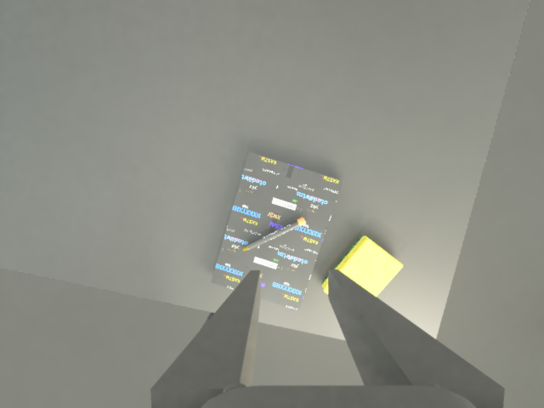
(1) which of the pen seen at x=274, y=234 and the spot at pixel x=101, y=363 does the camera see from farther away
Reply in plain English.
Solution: The spot at pixel x=101, y=363 is the more distant one.
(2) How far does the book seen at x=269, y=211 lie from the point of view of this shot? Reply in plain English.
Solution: Approximately 39.7 centimeters.
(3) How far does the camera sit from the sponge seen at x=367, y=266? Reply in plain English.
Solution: Depth: 38.7 centimeters.
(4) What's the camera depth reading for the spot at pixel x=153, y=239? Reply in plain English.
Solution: 43.3 centimeters from the camera.
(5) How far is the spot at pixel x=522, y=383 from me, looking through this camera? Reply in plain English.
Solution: Close to 128.3 centimeters.
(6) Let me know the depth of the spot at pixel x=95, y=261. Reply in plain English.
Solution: The spot at pixel x=95, y=261 sits about 44.3 centimeters away.
